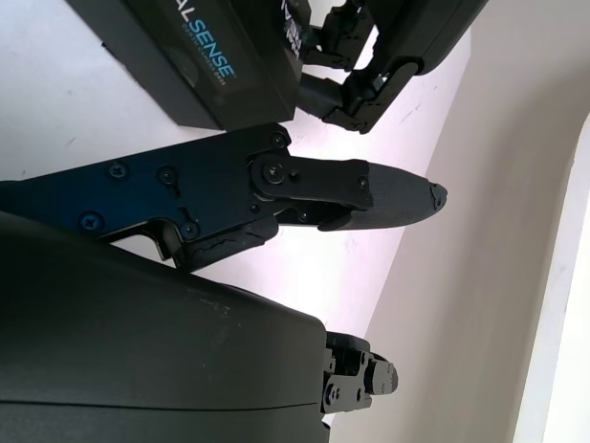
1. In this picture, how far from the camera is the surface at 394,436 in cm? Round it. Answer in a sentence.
The surface at 394,436 appears at a camera distance of 64 cm.
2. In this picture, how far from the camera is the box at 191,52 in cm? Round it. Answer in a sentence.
The box at 191,52 appears at a camera distance of 17 cm.
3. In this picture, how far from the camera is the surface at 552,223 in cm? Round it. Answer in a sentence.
The surface at 552,223 appears at a camera distance of 69 cm.
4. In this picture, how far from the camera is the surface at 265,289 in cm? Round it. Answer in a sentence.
The surface at 265,289 appears at a camera distance of 37 cm.
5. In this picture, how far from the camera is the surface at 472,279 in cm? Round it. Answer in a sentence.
The surface at 472,279 appears at a camera distance of 69 cm.
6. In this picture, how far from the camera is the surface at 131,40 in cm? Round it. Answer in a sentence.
The surface at 131,40 appears at a camera distance of 17 cm.
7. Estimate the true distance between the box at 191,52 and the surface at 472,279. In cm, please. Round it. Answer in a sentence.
The direct distance between the box at 191,52 and the surface at 472,279 works out to 67 cm.
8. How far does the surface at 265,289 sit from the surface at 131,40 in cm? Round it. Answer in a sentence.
The segment joining the surface at 131,40 and the surface at 265,289 has a length of 25 cm.
